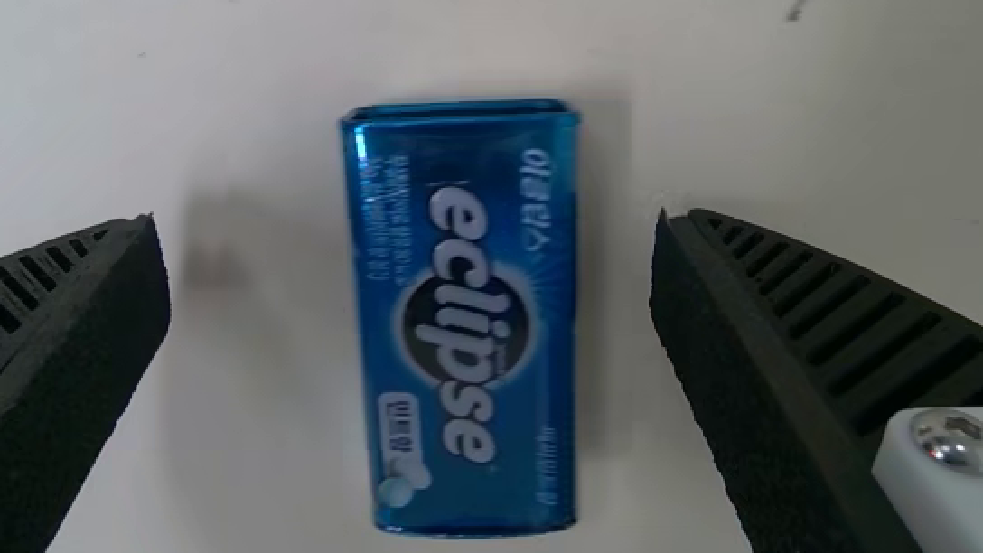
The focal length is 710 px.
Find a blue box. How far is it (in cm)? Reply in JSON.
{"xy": [461, 188], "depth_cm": 11.1}
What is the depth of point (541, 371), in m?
0.118
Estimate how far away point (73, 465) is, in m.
0.085
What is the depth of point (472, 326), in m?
0.116
